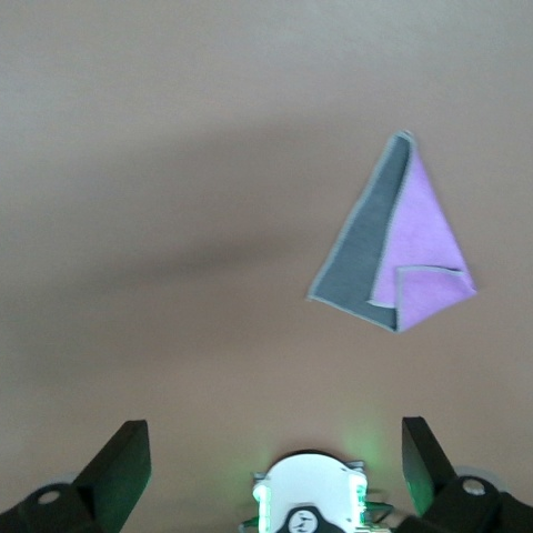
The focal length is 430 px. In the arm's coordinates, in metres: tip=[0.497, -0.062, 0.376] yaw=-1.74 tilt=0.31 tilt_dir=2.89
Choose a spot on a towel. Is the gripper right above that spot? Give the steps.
Towel: at (393, 271)
Spot straight below the gripper: (301, 184)
Offset right in the image ~ 0.118 m
Offset up in the image ~ -0.116 m
Image right, in the arm's axes = (cos(yaw), sin(yaw)) = (cos(-1.74), sin(-1.74)) = (-0.168, -0.986)
Image up, in the arm's axes = (-sin(yaw), cos(yaw)) = (0.986, -0.168)
Move = offset right * image right + offset up * image up = 0.118 * (-0.168, -0.986) + (-0.116) * (0.986, -0.168) = (-0.134, -0.097) m
Target = tip + move = (0.497, -0.062) + (-0.134, -0.097) = (0.363, -0.159) m
Distance to move = sqrt((-0.134)**2 + (-0.097)**2) = 0.165 m
Lined up (within 0.02 m)? 0.165 >= 0.02, so no
